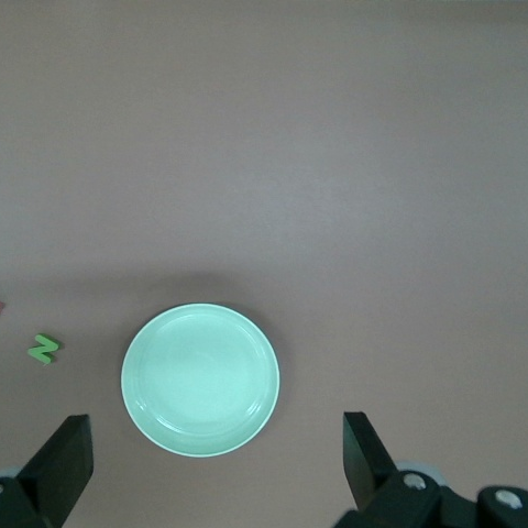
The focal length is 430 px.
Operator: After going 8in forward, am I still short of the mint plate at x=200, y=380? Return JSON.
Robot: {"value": true}
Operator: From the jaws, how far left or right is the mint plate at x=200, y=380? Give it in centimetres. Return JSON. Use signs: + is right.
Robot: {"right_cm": -4.4}
